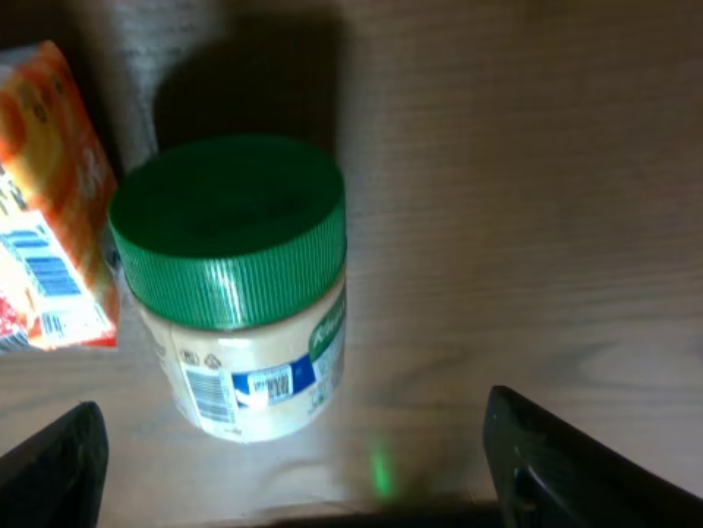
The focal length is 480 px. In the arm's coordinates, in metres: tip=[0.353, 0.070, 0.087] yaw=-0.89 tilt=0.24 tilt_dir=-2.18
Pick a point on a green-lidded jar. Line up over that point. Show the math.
Green-lidded jar: pixel (227, 210)
Where the gripper would land: (275, 314)
Gap right in the image ≈ -0.012 m
Gap up in the image ≈ 0.020 m
Image right, in the arm's axes = (cos(yaw), sin(yaw)) = (cos(-0.89), sin(-0.89)) = (0.629, -0.777)
Image up, in the arm's axes = (-sin(yaw), cos(yaw)) = (0.777, 0.629)
Move = gap right × image right + gap up × image up = -0.012 × (0.629, -0.777) + 0.020 × (0.777, 0.629) = (0.008, 0.022) m
Target = tip + move = (0.353, 0.070) + (0.008, 0.022) = (0.361, 0.092) m
Length of the move = √(0.008² + 0.022²) = 0.023 m
Lined up to begin with (within 0.02 m)? 0.023 ≥ 0.02, so no
